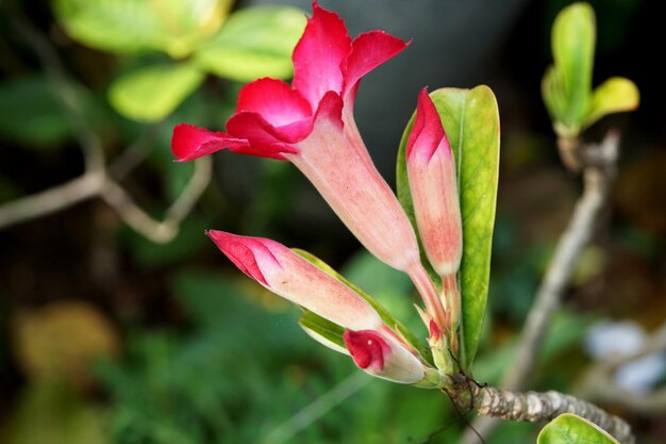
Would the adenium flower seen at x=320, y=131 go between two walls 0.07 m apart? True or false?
true
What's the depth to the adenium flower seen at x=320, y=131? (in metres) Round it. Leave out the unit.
0.29
